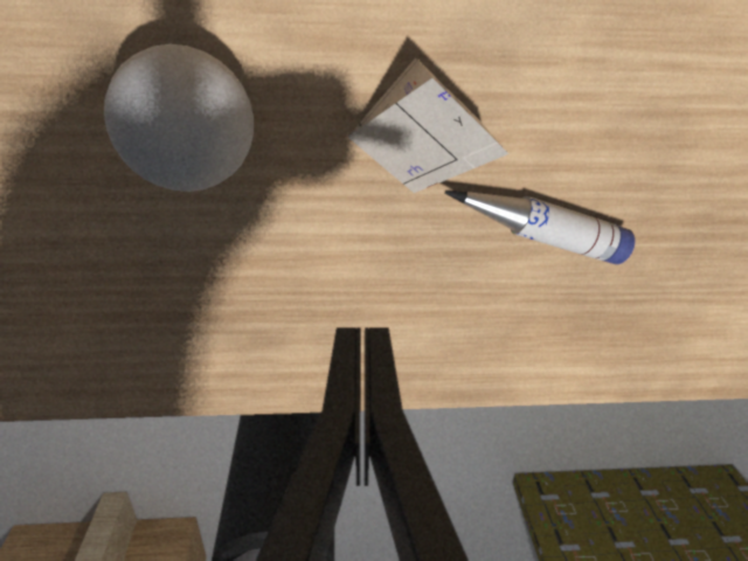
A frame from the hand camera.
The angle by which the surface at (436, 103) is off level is 44°.
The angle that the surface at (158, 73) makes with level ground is 50°.
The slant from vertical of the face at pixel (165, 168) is 66°.
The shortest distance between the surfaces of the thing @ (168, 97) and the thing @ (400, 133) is 4.4 cm.
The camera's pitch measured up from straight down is 33°.
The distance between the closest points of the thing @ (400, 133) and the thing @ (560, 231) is 0.7 cm.
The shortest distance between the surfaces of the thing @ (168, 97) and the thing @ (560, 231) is 8.9 cm.
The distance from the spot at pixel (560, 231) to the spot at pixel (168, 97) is 17.6 cm.
